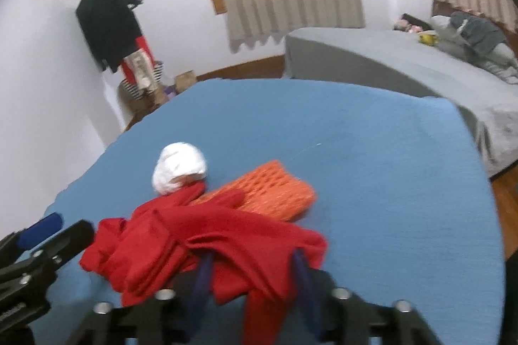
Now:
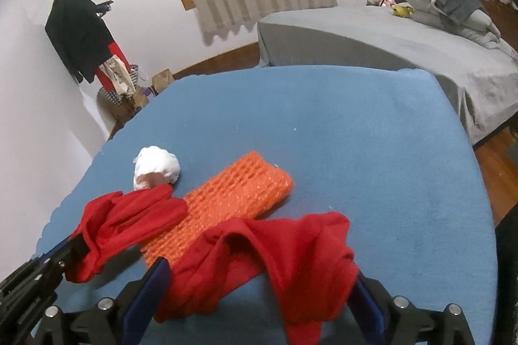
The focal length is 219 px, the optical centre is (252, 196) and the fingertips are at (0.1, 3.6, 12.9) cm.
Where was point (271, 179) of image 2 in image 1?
[292, 190]
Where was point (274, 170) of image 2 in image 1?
[296, 182]
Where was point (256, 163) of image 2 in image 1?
[278, 173]
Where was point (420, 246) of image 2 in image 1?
[430, 277]
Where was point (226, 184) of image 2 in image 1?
[245, 190]
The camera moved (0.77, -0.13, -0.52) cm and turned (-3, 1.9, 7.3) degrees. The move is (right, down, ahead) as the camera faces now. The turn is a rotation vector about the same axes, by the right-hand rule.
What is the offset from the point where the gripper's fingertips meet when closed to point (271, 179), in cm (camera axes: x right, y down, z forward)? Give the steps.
Match in image 1: (292, 190)
Lens distortion: too large to triangulate
Estimated depth ≈ 15.3 cm
Right of the camera = (x − centre x) × depth ÷ focal length = (271 − 252) × 15.3 ÷ 219 = 1.3 cm
Down from the camera = (y − centre y) × depth ÷ focal length = (179 − 196) × 15.3 ÷ 219 = -1.2 cm
From the fingertips = (right, down, depth) − fingertips = (1.3, -1.2, 15.3) − (0.1, 3.6, 12.9) = (1.2, -4.8, 2.4) cm
Between the fingers? no
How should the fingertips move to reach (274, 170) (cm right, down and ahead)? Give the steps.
Match in image 1: (296, 182)
Lens distortion: small
Without the rotation = (296, 182) rotated by (3, -1.9, -7.3) degrees = (286, 166)
Parallax in x = 286 − 274 = 12 px
Pixels from centre = 286 − 252 = 34 px
Depth = (focal length × move right − pixels from centre × move ahead) ÷ parallax = (219 × 0.77 − 34 × (-0.52)) ÷ 12 = (168.63 − (-17.68)) ÷ 12 = 186.31 ÷ 12 = 15.5 cm
Right of the camera = (x − centre x) × depth ÷ focal length = (274 − 252) × 15.5 ÷ 219 = 1.6 cm
Down from the camera = (y − centre y) × depth ÷ focal length = (170 − 196) × 15.5 ÷ 219 = -1.8 cm
From the fingertips = (right, down, depth) − fingertips = (1.6, -1.8, 15.5) − (0.1, 3.6, 12.9) = (1.5, -5.4, 2.6) cm
Between the fingers? no
